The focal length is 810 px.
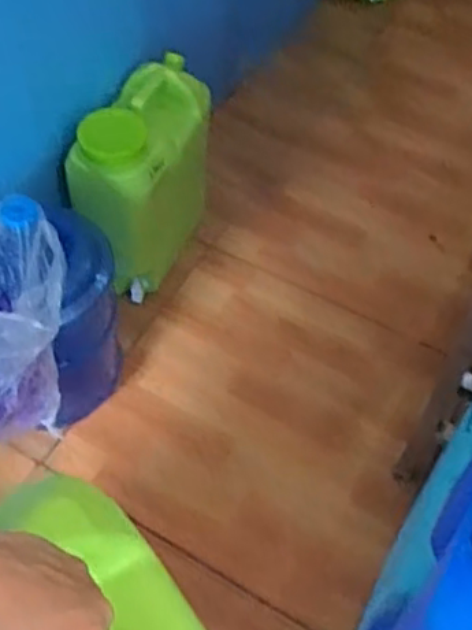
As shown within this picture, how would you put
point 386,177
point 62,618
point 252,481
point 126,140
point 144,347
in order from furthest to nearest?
point 386,177, point 144,347, point 252,481, point 126,140, point 62,618

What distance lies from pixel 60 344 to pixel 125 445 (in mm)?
353

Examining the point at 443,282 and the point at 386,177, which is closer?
the point at 443,282

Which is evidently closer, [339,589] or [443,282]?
[339,589]

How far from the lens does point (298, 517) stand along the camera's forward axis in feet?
4.875

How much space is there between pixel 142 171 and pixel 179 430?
0.516 meters

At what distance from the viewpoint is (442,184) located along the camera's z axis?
80.80 inches

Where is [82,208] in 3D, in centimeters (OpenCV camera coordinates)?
(-29.2, -20.2, 151.0)

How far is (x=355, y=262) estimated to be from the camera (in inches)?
74.46

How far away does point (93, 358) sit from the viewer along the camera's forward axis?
1468 millimetres

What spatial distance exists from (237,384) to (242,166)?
64.1cm

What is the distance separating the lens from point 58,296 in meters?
1.194

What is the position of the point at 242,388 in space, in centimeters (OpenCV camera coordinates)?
(1.2, 14.6, 165.2)

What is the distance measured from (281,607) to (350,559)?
14.7cm

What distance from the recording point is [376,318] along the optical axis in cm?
180.6

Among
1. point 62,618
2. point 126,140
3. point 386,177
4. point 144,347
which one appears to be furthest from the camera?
point 386,177

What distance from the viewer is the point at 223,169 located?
79.25 inches

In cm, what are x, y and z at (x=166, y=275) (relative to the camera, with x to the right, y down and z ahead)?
(-15.9, -8.9, 181.0)

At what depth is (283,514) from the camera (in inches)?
58.88

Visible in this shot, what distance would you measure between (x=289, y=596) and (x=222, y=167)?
3.433 feet

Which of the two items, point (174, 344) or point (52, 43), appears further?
point (174, 344)

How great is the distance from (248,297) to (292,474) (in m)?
0.417

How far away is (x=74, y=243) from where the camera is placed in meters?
1.336
